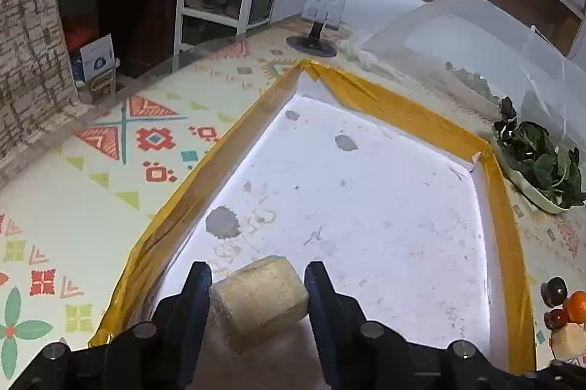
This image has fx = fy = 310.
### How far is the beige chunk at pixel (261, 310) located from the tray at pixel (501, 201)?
About 25.3 cm.

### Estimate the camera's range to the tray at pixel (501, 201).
About 22.4 cm.

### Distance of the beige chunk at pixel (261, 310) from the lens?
About 10.7 cm.

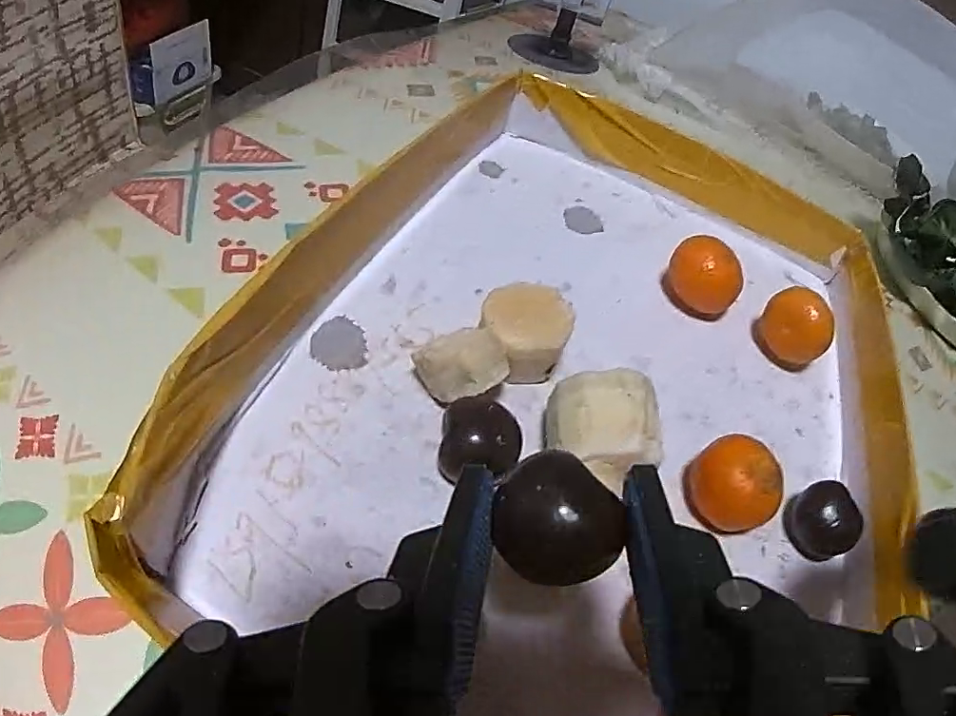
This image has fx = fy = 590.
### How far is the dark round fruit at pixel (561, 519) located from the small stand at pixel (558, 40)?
About 47.1 cm.

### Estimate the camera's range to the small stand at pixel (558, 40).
About 48.0 cm.

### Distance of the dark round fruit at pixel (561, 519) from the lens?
About 11.8 cm.

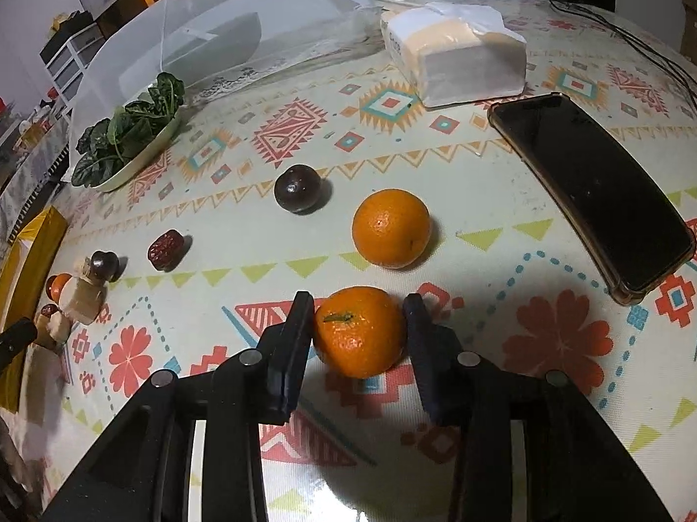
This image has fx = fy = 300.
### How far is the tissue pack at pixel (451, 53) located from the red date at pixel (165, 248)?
About 24.2 cm.

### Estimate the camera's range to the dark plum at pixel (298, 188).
About 17.2 cm.

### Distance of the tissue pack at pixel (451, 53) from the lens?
About 18.1 cm.

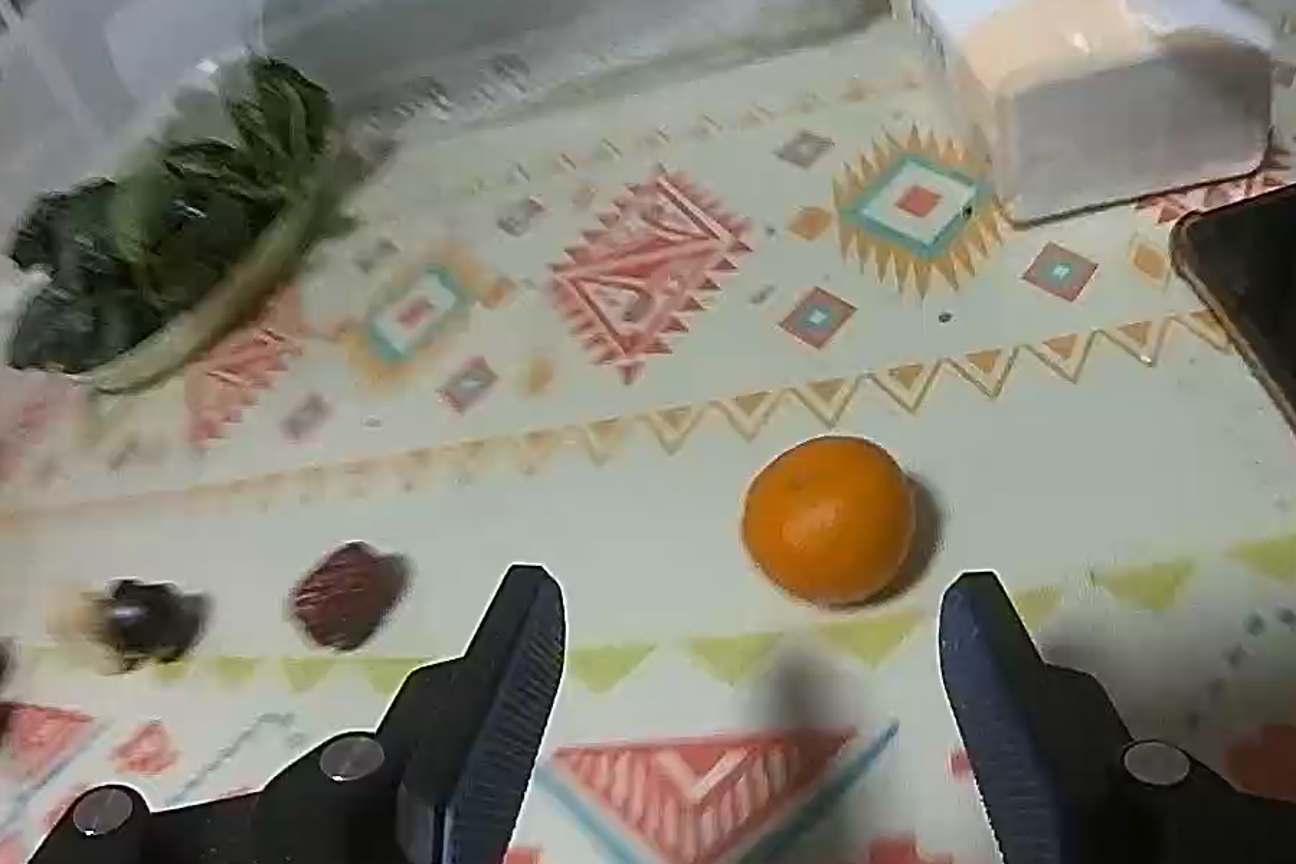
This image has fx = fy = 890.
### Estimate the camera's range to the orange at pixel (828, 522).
About 17.5 cm.

